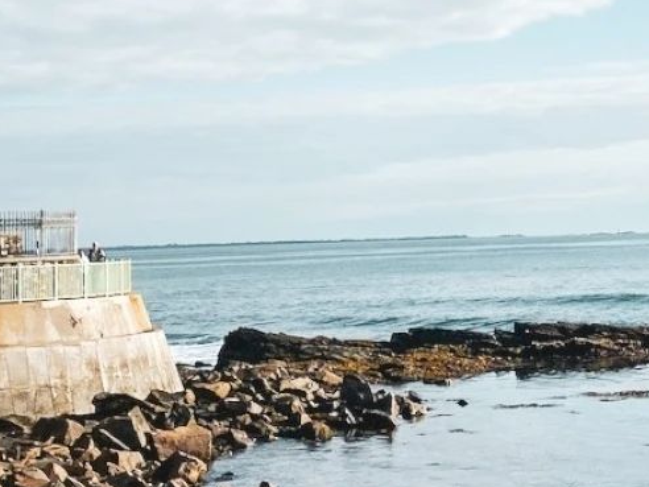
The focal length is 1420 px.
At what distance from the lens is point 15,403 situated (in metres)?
29.9

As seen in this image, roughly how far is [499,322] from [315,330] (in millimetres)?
10023

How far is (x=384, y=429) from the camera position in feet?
114

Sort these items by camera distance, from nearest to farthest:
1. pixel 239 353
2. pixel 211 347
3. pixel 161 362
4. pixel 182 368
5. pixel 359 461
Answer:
pixel 359 461 → pixel 161 362 → pixel 182 368 → pixel 239 353 → pixel 211 347

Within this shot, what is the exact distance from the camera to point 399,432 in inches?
1359

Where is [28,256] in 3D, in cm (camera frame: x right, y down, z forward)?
(-680, 28, 3395)

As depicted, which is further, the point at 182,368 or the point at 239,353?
the point at 239,353

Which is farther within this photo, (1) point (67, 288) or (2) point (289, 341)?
(2) point (289, 341)

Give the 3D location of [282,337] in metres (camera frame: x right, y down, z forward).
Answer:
(-1.60, 3.71, 57.19)

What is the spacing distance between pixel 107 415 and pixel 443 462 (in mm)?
7216

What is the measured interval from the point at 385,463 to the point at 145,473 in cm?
540

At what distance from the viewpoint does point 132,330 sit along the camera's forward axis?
114 ft

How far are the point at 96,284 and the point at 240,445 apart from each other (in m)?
5.04

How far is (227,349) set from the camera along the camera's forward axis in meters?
57.5

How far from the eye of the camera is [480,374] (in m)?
49.5

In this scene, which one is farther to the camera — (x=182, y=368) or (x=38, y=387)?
(x=182, y=368)

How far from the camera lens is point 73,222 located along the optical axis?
35.2m

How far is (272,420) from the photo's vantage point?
3450cm

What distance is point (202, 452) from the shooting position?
29.5m

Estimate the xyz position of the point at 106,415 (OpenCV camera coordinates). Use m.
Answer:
(-4.56, 3.60, 30.93)

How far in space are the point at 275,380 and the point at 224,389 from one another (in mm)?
3895

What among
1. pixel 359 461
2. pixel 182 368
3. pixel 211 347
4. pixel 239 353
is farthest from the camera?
pixel 211 347

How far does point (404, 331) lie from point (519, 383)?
58.4 ft
